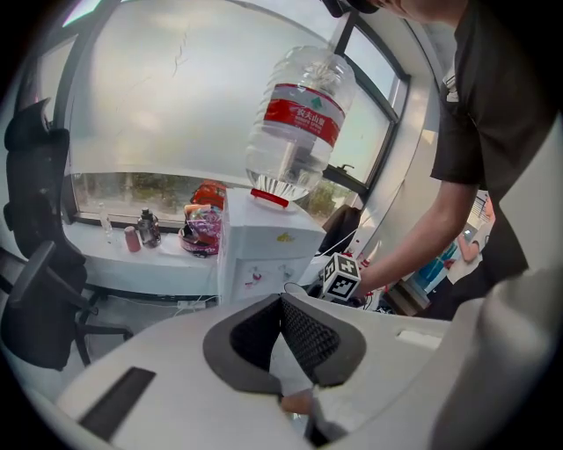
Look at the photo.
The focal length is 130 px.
What distance is pixel (324, 257) from the camera at? Round it.
about 114 cm
What distance is pixel (313, 109) from the camera at? Round it.
about 24 cm
What distance is pixel (164, 260) from the camera at? Round it.
about 57 cm
What distance is pixel (349, 250) from the camera at? Round it.
about 126 cm
What distance is pixel (236, 113) from the camera at? Round it.
about 62 cm
What distance is pixel (355, 180) from the camera at? Round it.
about 114 cm
What distance is pixel (238, 197) from the camera at? Round it.
about 41 cm
Tell me how far it is between pixel (355, 180) and pixel (164, 260). Round it.
about 160 cm
